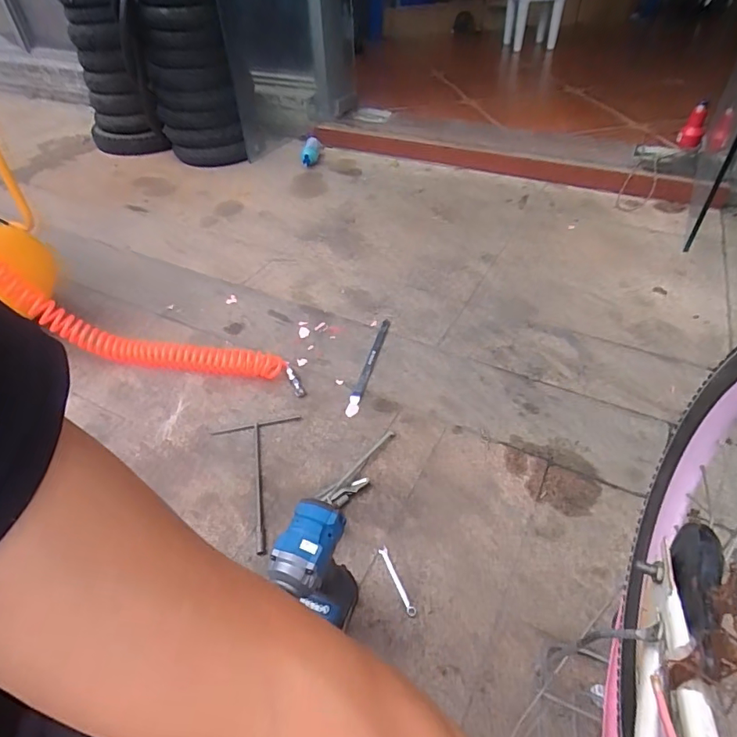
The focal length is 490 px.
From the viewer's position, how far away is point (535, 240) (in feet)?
5.067

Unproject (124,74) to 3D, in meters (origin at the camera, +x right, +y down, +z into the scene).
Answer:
(-0.814, -0.978, 1.622)

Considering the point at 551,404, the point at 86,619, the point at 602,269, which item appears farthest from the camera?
the point at 602,269

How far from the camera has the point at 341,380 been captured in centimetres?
104.4

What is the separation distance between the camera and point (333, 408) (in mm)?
996

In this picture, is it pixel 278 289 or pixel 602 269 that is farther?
pixel 602 269

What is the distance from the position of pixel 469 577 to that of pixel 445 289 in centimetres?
76.0

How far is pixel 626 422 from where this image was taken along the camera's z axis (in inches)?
37.80

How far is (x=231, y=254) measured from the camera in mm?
1374

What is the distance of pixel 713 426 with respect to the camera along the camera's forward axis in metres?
0.514

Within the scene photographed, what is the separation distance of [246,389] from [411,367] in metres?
0.359

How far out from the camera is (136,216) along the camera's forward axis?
4.943 feet

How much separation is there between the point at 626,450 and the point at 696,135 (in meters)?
1.510

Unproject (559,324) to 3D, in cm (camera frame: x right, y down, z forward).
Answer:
(47.5, -11.0, 121.3)

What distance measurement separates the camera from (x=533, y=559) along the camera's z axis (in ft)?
2.505

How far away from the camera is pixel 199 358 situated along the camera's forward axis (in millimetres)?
1050

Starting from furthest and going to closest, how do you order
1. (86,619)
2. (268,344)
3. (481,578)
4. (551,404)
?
(268,344) → (551,404) → (481,578) → (86,619)

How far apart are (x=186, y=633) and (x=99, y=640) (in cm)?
2.6

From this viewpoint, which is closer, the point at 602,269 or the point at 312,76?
the point at 602,269

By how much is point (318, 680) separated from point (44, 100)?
2.801 metres

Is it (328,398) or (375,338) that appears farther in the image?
(375,338)

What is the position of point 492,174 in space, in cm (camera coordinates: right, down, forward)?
(47.3, -73.8, 185.7)

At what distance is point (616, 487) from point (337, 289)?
0.783 m
